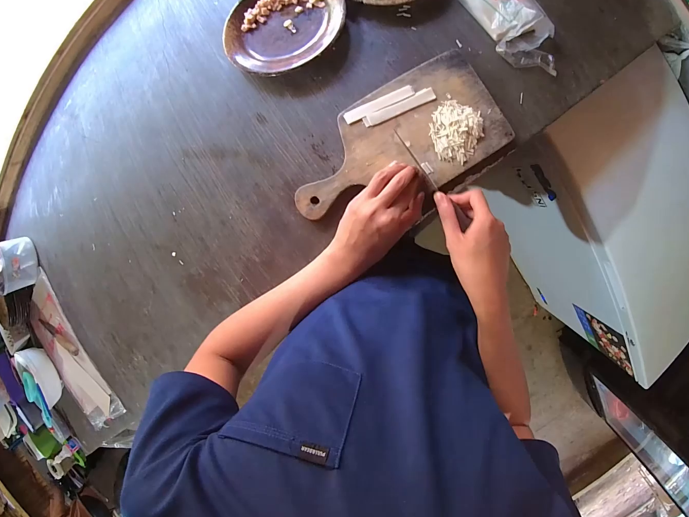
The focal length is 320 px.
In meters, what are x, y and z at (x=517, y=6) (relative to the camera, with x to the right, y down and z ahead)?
(0.239, -0.358, 0.290)

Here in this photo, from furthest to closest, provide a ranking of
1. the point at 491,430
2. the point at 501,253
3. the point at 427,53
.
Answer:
the point at 427,53 → the point at 501,253 → the point at 491,430

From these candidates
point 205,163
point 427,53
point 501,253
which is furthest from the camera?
point 205,163

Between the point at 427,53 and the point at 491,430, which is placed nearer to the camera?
the point at 491,430

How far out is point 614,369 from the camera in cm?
79.2

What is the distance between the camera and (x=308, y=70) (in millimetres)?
411

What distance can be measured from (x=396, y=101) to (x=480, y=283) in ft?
0.87

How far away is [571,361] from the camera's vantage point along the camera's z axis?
1.26 meters

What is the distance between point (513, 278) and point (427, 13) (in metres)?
1.26

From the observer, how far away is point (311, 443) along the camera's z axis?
0.665 feet

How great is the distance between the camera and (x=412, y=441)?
209 millimetres

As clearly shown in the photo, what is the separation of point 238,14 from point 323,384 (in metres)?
0.54

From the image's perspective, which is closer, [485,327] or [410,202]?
[485,327]

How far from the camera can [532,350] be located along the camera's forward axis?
141.7 centimetres

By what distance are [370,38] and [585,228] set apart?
0.57m

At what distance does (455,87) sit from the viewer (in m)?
0.38

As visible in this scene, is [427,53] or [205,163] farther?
[205,163]

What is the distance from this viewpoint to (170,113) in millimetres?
446

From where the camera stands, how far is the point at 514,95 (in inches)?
15.09

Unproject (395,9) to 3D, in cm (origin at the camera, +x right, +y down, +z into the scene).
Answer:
(7.0, -38.2, 37.2)

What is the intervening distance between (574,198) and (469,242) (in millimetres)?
386

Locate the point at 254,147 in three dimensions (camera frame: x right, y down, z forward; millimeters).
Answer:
(-138, -165, 443)

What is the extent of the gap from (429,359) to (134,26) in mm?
801
